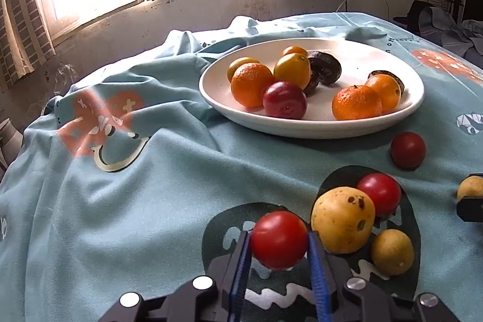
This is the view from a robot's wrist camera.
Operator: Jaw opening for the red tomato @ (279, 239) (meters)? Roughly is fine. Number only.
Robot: 0.03
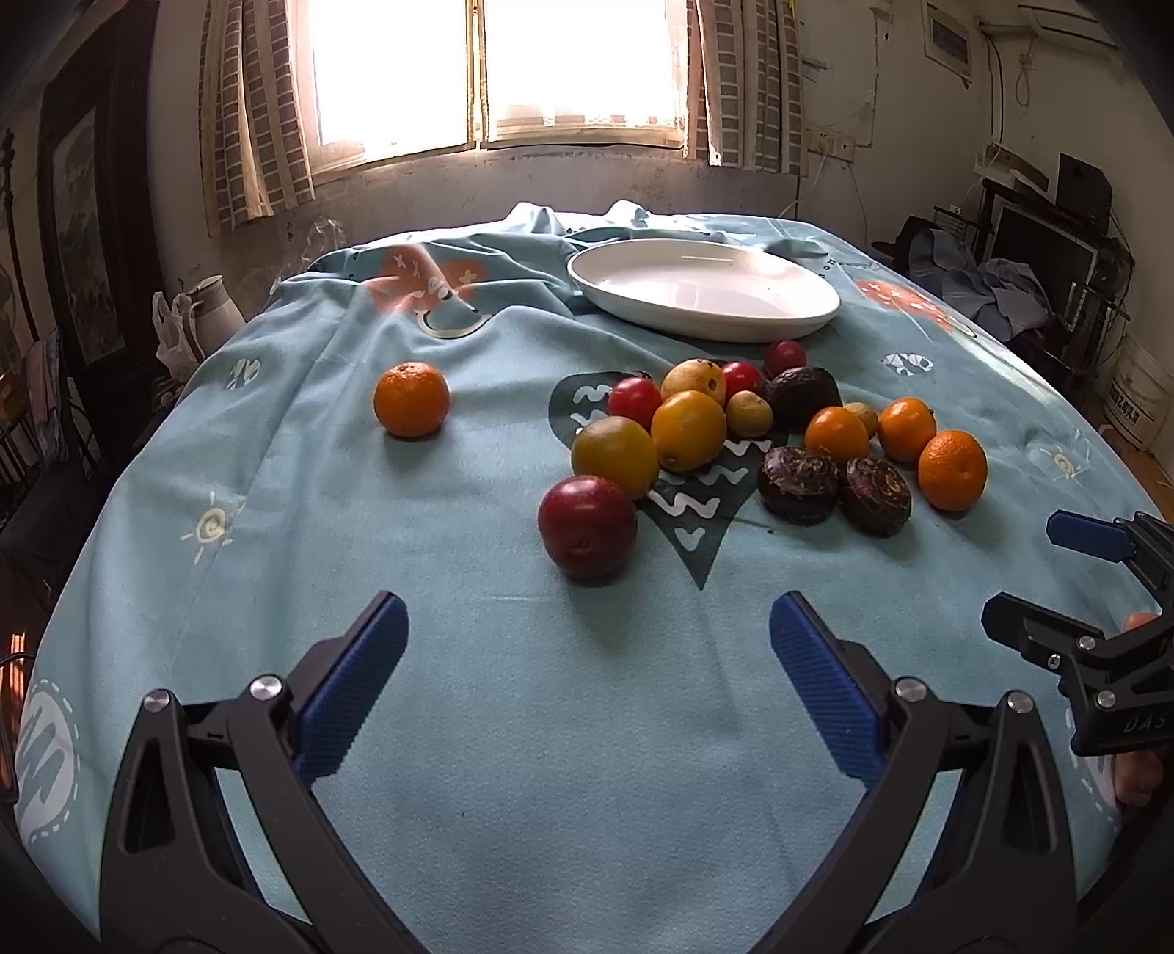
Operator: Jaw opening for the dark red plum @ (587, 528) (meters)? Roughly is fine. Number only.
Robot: 0.04
